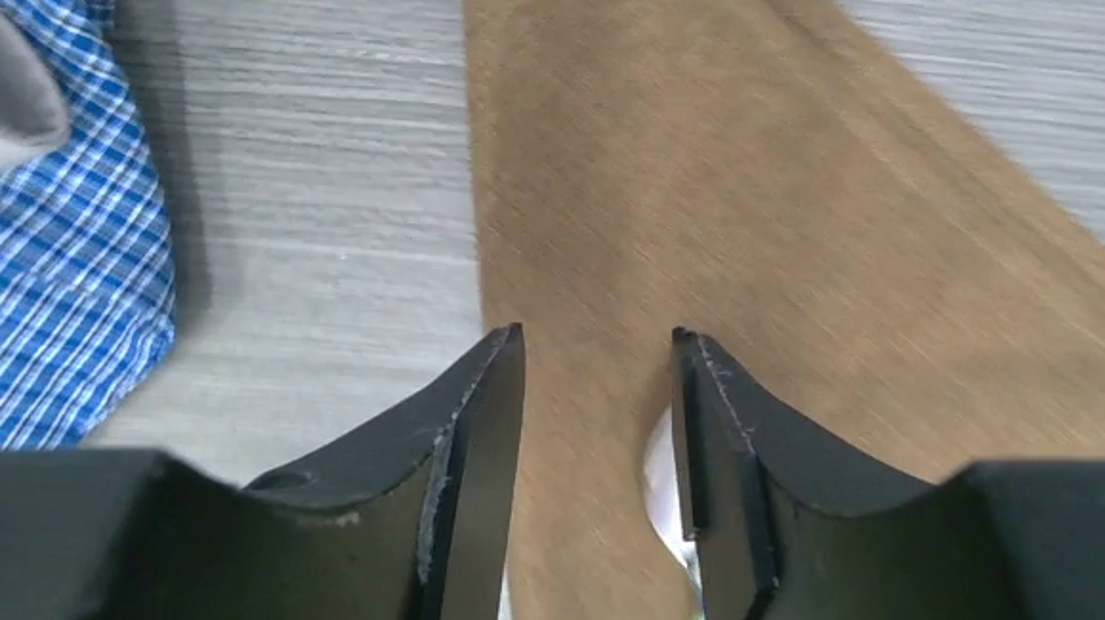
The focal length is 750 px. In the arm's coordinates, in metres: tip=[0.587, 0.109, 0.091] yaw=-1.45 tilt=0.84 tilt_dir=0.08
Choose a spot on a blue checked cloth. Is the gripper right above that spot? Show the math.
Blue checked cloth: pixel (86, 269)
Spot straight below the gripper: (593, 314)
Error right in the image ≈ -0.126 m
Error up in the image ≈ 0.013 m
Image right, in the arm's axes = (cos(yaw), sin(yaw)) = (cos(-1.45), sin(-1.45)) = (0.121, -0.993)
Image up, in the arm's axes = (-sin(yaw), cos(yaw)) = (0.993, 0.121)
Move = error right × image right + error up × image up = -0.126 × (0.121, -0.993) + 0.013 × (0.993, 0.121) = (-0.002, 0.127) m
Target = tip + move = (0.587, 0.109) + (-0.002, 0.127) = (0.585, 0.236) m
Distance to move = √((-0.002)² + 0.127²) = 0.127 m
Lined up (within 0.02 m)? 0.127 ≥ 0.02, so no
